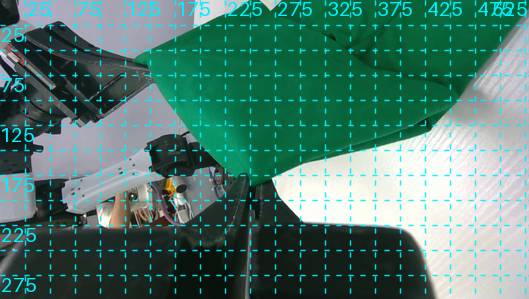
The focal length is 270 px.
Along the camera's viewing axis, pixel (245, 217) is 9 centimeters out.
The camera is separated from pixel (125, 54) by 70 centimeters.
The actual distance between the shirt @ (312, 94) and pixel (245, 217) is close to 13 centimeters.
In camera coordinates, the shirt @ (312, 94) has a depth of 20 centimeters.
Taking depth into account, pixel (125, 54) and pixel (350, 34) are 64 centimeters apart.
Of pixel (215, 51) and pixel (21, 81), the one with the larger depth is pixel (21, 81).
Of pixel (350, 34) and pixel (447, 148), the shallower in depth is pixel (447, 148).
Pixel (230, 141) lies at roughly 16 centimeters from the camera.
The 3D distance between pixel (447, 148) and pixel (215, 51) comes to 22 centimeters.
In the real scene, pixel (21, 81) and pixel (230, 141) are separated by 28 centimeters, point to point.
